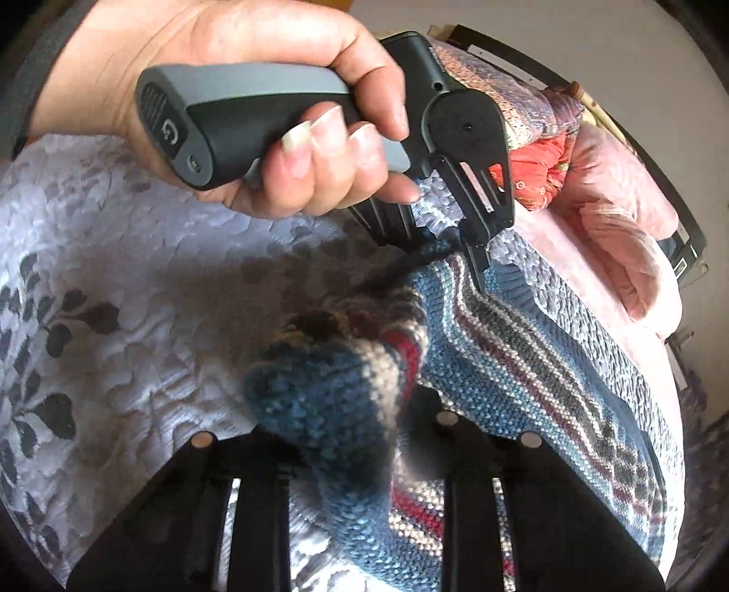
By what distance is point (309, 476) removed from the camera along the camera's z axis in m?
0.074

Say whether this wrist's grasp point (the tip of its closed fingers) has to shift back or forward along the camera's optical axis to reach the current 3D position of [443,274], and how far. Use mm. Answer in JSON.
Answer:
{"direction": "forward", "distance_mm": 42}

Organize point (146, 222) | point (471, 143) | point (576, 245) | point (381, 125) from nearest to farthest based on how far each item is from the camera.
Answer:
point (381, 125)
point (471, 143)
point (146, 222)
point (576, 245)

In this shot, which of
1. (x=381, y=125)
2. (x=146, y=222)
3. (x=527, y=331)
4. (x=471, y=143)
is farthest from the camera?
(x=527, y=331)

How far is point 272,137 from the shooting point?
0.063 m

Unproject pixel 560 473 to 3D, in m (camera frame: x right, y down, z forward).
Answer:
(0.054, 0.049, 0.052)

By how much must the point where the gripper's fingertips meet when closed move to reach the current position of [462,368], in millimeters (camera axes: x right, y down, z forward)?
(61, 9, 41)

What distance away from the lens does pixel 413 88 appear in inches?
4.18

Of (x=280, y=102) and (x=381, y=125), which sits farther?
(x=381, y=125)

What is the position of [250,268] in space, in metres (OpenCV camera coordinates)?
(-0.070, -0.018, 0.160)

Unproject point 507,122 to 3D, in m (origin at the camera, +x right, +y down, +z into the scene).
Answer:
(0.252, -0.314, 0.382)

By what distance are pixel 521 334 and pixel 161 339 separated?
25.3 centimetres

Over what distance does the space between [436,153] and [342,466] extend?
5.81 inches

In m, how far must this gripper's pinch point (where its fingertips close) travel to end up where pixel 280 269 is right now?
0.086

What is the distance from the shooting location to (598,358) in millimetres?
274

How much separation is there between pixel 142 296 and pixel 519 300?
298 millimetres

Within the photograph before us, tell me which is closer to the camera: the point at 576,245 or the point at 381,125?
the point at 381,125

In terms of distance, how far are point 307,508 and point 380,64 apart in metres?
0.178

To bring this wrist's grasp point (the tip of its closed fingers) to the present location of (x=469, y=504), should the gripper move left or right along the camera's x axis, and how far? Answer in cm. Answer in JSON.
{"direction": "right", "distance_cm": 2.3}

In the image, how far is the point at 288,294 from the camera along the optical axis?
0.159 meters

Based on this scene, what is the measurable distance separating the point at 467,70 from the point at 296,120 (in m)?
0.571

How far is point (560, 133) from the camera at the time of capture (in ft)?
1.524

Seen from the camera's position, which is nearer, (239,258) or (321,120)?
(321,120)

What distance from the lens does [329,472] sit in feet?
0.234

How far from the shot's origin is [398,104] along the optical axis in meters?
0.087

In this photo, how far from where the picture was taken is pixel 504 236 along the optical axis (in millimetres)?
341

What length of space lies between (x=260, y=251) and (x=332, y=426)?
13.2 centimetres
